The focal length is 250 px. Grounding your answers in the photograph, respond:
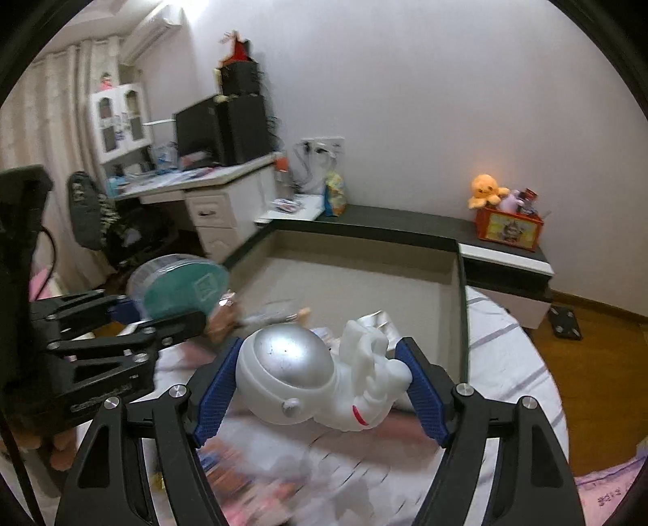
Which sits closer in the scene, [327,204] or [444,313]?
[444,313]

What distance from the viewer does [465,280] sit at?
22.1 cm

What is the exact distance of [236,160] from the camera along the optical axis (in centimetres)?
111.2

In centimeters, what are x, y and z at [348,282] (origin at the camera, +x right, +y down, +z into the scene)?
(3.7, 0.6, 32.1)

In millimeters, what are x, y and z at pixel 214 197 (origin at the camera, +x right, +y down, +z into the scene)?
(-479, -366, 1029)

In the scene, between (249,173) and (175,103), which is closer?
(249,173)

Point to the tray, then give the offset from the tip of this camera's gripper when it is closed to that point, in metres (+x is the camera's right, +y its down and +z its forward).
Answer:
(462,307), offset (0.132, -0.009, 0.075)

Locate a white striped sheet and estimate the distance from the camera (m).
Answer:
(502,356), 0.196 m

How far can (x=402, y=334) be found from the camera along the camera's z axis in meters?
0.24

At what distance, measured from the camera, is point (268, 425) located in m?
0.18

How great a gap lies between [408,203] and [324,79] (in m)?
0.80

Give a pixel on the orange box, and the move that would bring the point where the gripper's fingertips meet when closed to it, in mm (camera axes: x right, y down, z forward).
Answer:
(508, 230), offset (840, -245, 736)

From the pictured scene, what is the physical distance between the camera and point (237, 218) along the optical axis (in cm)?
111.3

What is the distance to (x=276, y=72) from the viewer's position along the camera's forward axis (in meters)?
1.02

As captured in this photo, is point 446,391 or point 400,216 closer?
point 446,391

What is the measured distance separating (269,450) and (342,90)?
53.55 inches

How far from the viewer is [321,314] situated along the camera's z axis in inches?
11.06

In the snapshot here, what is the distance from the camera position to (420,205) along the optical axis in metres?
1.20

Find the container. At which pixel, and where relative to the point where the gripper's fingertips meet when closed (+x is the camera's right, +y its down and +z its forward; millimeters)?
(177, 287), offset (-86, -31, 4)

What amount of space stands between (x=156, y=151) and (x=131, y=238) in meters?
0.93

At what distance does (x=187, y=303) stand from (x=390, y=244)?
25.8cm
